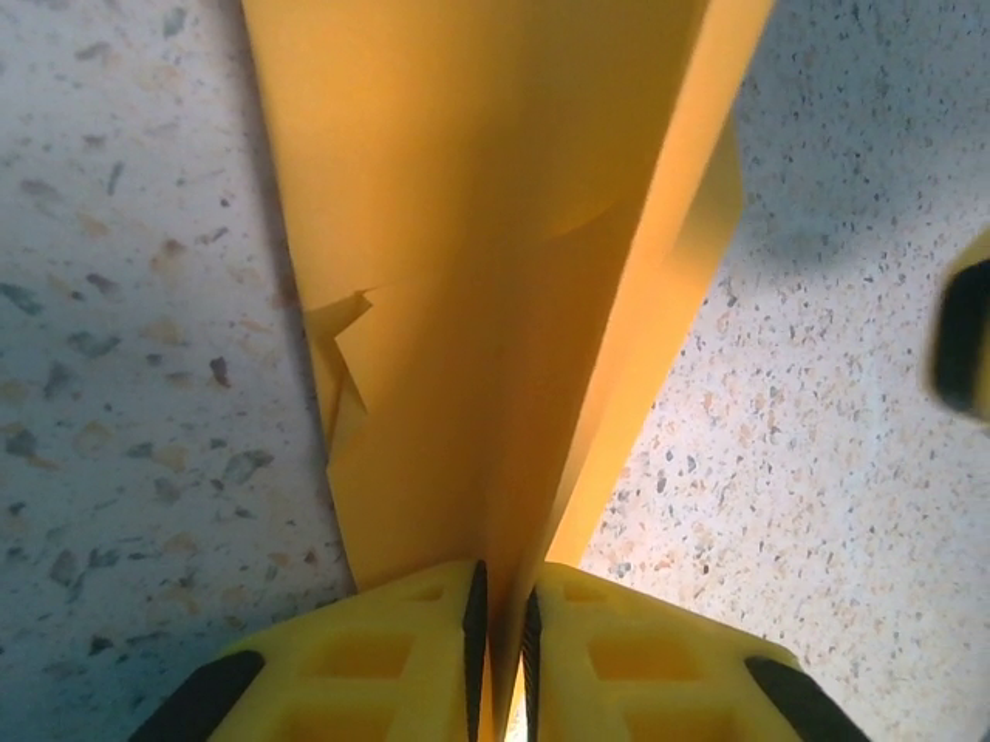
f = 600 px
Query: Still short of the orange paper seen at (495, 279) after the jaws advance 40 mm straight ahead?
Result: no
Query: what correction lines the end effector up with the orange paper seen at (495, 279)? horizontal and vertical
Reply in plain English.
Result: That's 1 mm left and 44 mm up.
